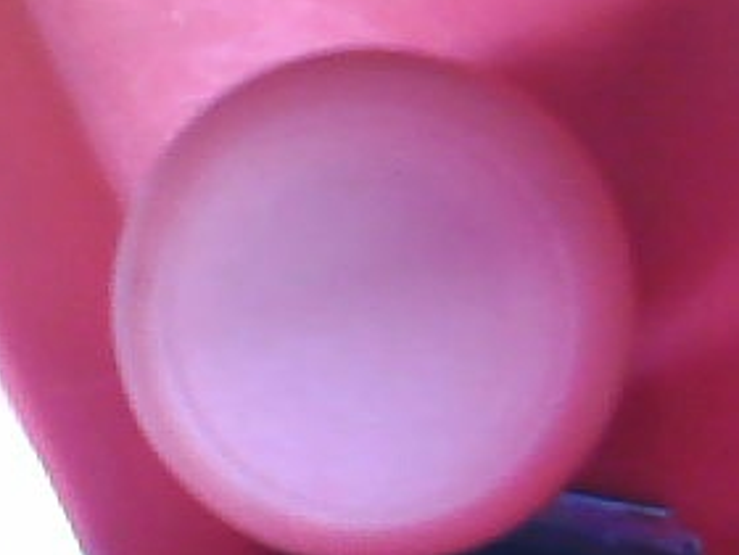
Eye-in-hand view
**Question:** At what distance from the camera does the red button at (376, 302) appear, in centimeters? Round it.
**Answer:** ~10cm

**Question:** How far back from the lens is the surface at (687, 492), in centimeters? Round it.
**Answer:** ~17cm

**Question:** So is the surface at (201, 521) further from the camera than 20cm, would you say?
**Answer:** nope

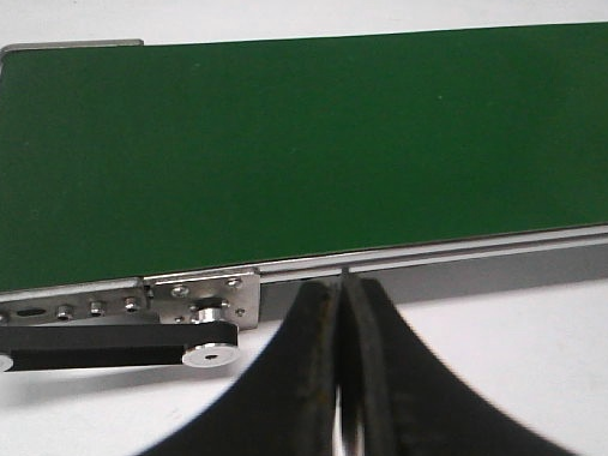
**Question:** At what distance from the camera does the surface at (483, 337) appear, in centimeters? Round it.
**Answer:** ~34cm

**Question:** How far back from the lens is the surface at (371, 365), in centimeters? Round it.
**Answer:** ~9cm

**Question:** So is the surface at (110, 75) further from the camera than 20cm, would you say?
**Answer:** yep

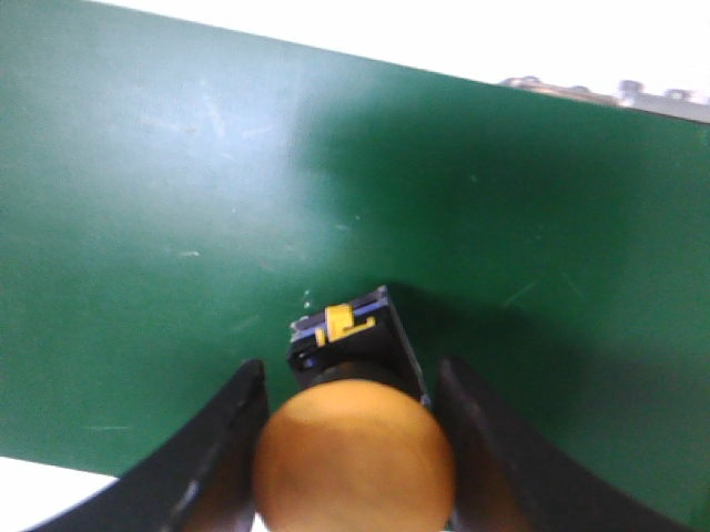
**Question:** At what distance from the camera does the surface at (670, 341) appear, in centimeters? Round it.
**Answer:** ~18cm

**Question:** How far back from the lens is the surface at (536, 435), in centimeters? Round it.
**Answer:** ~8cm

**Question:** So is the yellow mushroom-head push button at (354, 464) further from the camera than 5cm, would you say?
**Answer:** yep

